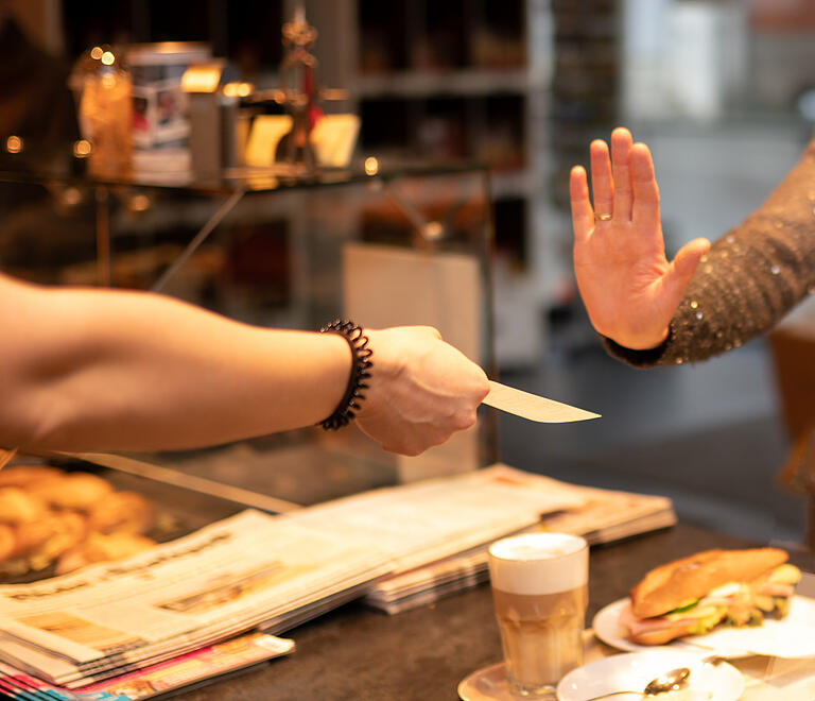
Q1. What's the span of the latte macchiato glass @ <540, 607> along its longest direction?
1) 13 cm
2) 6 cm
A1. 1) 13 cm

Q2. Width of the latte macchiato glass @ <540, 607> please.
1) 10 cm
2) 7 cm
A2. 2) 7 cm

Q3. Not the pixel distance, the real one: how far is the bread roll @ <699, 578> from the latte macchiato glass @ <540, 607>?
1) 38 cm
2) 8 cm
3) 17 cm
A3. 3) 17 cm

Q4. Depth estimate for the white paper slip @ <533, 406>, please.
1) 62 cm
2) 29 cm
3) 284 cm
4) 132 cm
A4. 4) 132 cm

